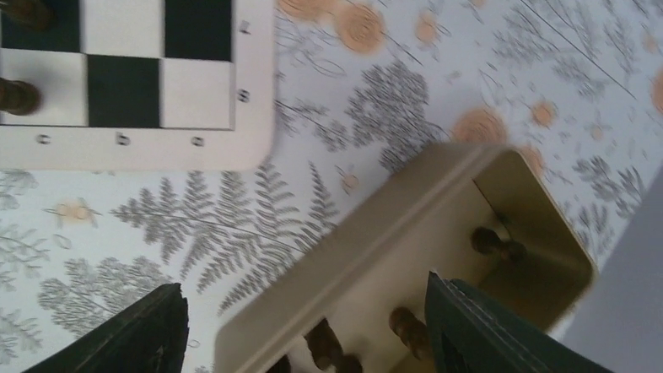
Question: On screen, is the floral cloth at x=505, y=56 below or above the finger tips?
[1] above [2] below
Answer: 1

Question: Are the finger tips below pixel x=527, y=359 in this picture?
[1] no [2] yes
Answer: 1

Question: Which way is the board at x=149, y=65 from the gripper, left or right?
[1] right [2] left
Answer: 2

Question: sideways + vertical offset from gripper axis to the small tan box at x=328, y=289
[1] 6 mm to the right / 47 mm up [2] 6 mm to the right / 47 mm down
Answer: 2

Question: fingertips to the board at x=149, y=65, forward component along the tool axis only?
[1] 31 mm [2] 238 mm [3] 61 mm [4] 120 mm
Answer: 4

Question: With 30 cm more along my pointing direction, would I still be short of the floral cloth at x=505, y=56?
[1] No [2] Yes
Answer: 1

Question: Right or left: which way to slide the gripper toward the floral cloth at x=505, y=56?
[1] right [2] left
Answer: 1

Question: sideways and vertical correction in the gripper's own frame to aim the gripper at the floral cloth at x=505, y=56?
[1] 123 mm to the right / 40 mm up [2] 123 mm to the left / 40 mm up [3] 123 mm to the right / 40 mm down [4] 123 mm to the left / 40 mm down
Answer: 1

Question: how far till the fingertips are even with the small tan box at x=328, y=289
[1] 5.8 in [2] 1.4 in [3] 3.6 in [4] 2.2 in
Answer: 4

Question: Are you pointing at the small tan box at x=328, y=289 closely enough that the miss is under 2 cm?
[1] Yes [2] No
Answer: 2

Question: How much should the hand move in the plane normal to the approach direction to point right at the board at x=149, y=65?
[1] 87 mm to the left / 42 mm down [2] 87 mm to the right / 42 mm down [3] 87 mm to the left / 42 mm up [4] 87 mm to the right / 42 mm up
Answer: 3

